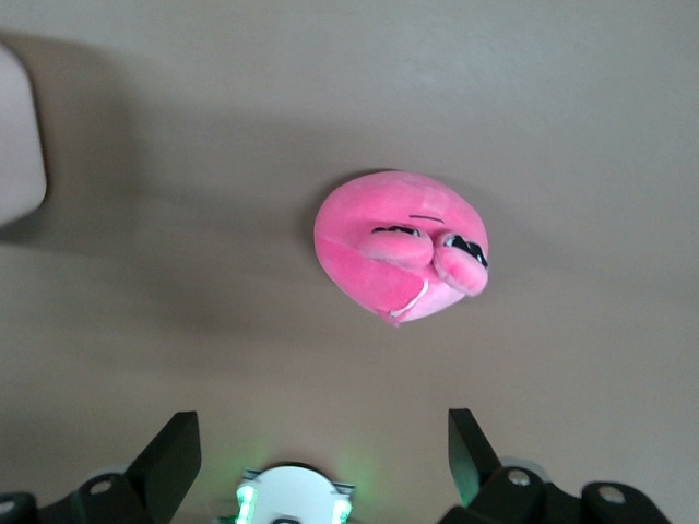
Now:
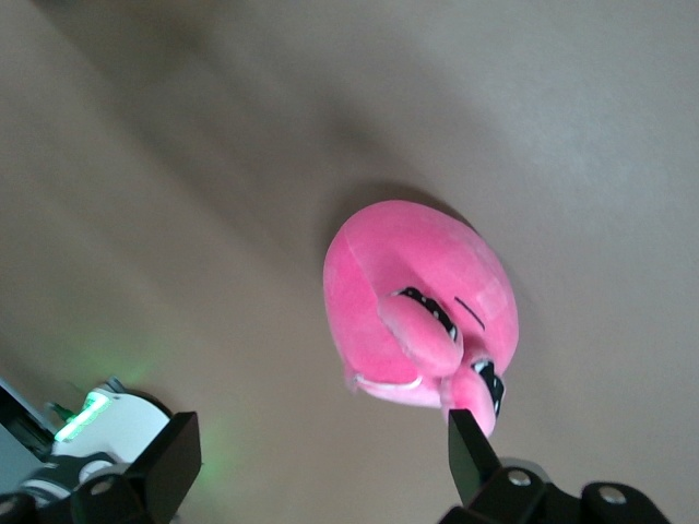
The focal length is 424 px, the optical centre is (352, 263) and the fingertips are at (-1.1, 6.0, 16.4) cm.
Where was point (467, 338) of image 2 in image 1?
[433, 233]
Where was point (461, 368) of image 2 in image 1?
[436, 249]
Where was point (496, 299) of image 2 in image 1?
[437, 199]
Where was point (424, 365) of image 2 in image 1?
[410, 262]
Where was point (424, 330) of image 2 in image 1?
[392, 241]
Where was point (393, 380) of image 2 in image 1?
[412, 296]
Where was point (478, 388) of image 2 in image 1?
[457, 253]
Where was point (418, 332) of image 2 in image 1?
[390, 245]
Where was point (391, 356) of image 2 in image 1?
[399, 281]
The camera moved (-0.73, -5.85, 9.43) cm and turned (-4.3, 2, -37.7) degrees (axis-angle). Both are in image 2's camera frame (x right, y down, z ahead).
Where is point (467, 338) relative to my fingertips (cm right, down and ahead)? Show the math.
Match in image 1: (433, 233)
Lens distortion: small
Without the rotation = (433, 233) rotated by (4.3, -2, 37.7) degrees = (431, 255)
Disparity in y = 255 − 338 = -83 px
Pixels from centre = 255 − 263 = -8 px
Depth = (focal length × move down − pixels from centre × move ahead) / disparity = (424 × (-5.85) − (-8) × 9.43) / (-83) = (-2480.4 − (-75.44)) / (-83) = -2404.96 / (-83) = 29.0 cm
Right of the camera = (x − centre x) × depth / focal length = (467 − 352) × 29.0 / 424 = 7.9 cm
Down from the camera = (y − centre y) × depth / focal length = (338 − 263) × 29.0 / 424 = 5.1 cm
Offset = (right, down, depth) − fingertips = (7.9, 5.1, 29.0) − (-1.1, 6.0, 16.4) = (9.0, -0.9, 12.6) cm
Would closing now pinch that exact spot? no
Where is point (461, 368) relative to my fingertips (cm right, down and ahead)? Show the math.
Match in image 1: (436, 249)
Lens distortion: small
Without the rotation = (436, 249) rotated by (4.3, -2, 37.7) degrees = (423, 269)
Disparity in y = 269 − 368 = -99 px
Pixels from centre = 269 − 263 = 6 px
Depth = (focal length × move down − pixels from centre × move ahead) / disparity = (424 × (-5.85) − 6 × 9.43) / (-99) = (-2480.4 − 56.58) / (-99) = -2536.98 / (-99) = 25.6 cm
Right of the camera = (x − centre x) × depth / focal length = (461 − 352) × 25.6 / 424 = 6.6 cm
Down from the camera = (y − centre y) × depth / focal length = (368 − 263) × 25.6 / 424 = 6.3 cm
Offset = (right, down, depth) − fingertips = (6.6, 6.3, 25.6) − (-1.1, 6.0, 16.4) = (7.7, 0.3, 9.2) cm
Would closing now pinch that exact spot? no
